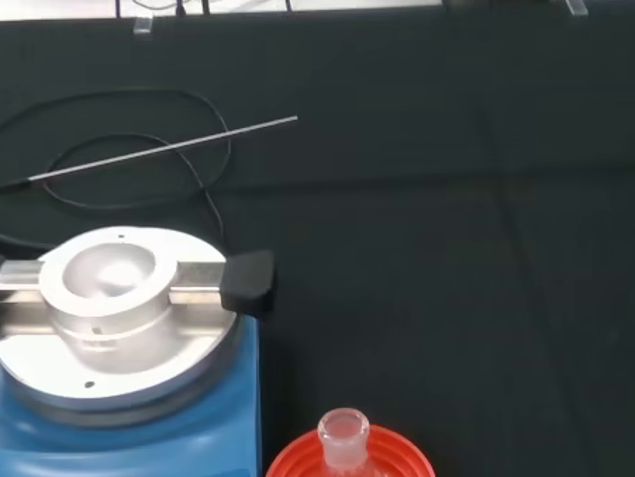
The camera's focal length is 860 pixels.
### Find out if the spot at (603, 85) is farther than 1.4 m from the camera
no

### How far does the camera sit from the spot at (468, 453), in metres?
0.533 m

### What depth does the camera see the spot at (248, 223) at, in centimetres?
71.3 cm

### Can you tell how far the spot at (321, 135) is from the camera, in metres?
0.807 m

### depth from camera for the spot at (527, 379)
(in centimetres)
57.6 cm

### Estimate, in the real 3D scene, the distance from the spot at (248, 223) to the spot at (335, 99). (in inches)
8.1 in

